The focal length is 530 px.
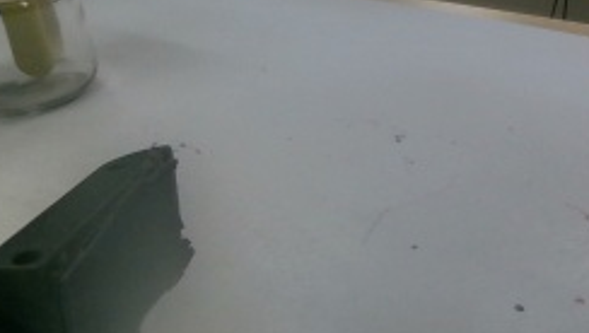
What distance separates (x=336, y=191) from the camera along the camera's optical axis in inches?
9.59

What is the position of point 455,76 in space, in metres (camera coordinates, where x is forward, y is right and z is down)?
(0.341, 0.108, -0.061)

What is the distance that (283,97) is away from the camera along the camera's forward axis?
0.33 metres

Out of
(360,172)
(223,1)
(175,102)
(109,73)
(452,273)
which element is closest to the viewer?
(452,273)

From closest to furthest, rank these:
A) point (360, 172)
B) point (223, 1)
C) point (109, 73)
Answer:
point (360, 172), point (109, 73), point (223, 1)

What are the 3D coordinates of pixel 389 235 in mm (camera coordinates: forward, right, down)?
(215, 40, 28)

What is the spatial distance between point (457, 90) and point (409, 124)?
0.180 ft

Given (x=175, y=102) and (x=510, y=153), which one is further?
(x=175, y=102)

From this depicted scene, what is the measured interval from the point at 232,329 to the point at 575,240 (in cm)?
13.6

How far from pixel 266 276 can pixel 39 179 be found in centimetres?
14.2

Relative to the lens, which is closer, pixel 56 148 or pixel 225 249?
pixel 225 249

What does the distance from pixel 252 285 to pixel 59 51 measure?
220mm

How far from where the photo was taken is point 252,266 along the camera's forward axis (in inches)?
8.19

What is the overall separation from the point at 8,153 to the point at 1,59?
6.1cm

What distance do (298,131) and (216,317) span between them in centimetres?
13.1

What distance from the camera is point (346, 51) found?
392mm

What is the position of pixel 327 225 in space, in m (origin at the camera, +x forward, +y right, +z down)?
(0.224, 0.015, 0.025)

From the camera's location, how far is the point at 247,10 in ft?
1.65

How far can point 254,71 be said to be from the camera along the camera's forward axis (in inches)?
14.77

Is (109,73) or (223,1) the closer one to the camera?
(109,73)

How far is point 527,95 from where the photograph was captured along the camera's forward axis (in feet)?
1.01

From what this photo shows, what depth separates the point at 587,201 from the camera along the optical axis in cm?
21.8

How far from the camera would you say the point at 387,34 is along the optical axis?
0.42 metres
